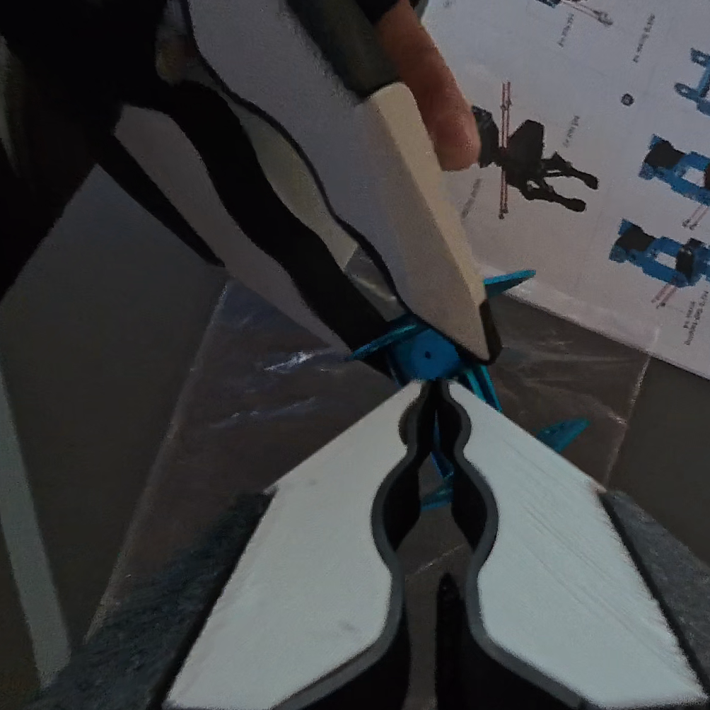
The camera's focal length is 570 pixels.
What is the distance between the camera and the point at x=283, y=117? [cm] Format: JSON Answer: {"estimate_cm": 13.2}
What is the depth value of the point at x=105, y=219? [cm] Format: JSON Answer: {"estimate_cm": 25.5}
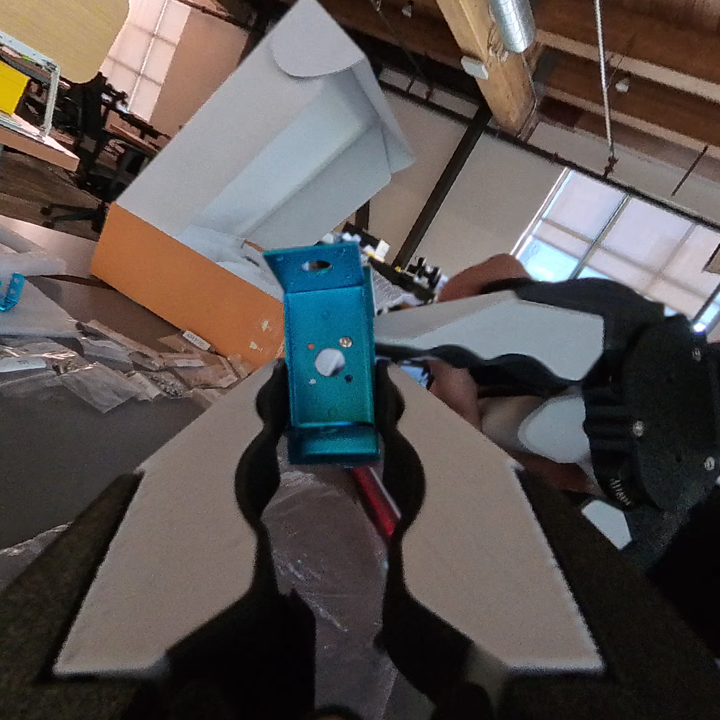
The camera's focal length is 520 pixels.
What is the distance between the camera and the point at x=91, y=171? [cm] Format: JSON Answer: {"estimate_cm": 329.0}
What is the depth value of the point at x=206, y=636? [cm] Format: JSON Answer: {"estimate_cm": 6.1}
